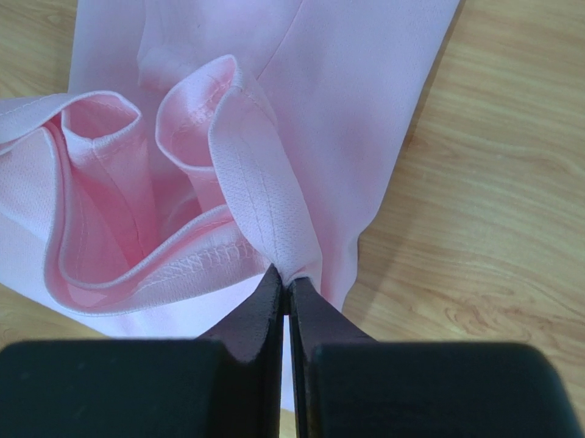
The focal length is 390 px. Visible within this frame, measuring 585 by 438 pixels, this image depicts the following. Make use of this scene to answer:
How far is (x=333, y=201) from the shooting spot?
0.214m

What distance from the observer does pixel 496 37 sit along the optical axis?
0.179m

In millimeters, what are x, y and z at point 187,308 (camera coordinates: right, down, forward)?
(-65, 56, 244)

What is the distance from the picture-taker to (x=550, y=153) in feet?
0.614

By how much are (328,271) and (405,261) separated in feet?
0.146

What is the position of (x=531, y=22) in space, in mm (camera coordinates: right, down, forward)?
(107, -88, 174)

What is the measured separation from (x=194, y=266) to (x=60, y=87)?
19.7 cm

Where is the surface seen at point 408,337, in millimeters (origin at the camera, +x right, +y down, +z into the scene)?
(70, 72, 238)

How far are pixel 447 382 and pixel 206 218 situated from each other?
0.121 metres

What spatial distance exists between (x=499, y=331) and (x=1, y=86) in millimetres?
361

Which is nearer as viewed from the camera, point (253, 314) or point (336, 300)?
point (253, 314)

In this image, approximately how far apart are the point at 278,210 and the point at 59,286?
0.270 feet

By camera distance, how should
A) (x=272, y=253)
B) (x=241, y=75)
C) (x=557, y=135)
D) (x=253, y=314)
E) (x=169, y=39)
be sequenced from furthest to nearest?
(x=169, y=39) → (x=557, y=135) → (x=241, y=75) → (x=272, y=253) → (x=253, y=314)

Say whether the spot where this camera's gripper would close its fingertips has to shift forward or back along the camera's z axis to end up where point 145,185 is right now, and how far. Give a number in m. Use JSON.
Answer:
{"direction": "forward", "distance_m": 0.021}

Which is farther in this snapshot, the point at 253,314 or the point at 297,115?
the point at 297,115

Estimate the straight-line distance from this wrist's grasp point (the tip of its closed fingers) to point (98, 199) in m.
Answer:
0.082

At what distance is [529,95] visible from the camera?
0.183 m

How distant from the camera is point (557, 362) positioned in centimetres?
21.6

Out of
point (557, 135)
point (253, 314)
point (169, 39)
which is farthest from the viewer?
point (169, 39)

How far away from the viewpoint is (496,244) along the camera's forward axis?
207mm

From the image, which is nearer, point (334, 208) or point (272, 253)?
point (272, 253)

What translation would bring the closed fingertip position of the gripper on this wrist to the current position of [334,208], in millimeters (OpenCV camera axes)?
(25, -22, 65)

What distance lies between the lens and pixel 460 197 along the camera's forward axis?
0.673ft

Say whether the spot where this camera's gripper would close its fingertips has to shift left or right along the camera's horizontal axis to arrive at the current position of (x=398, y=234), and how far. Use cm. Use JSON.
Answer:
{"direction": "right", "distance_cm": 6.1}

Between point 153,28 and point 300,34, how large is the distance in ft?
0.290

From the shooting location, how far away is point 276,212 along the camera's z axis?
0.437 feet

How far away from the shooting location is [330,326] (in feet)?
0.274
